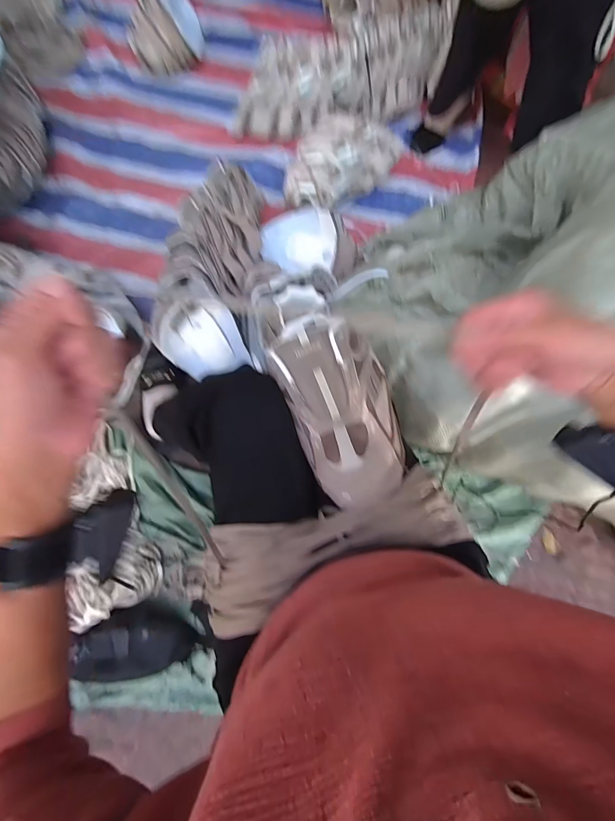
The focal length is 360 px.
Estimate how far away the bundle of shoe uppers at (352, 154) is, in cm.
92.6
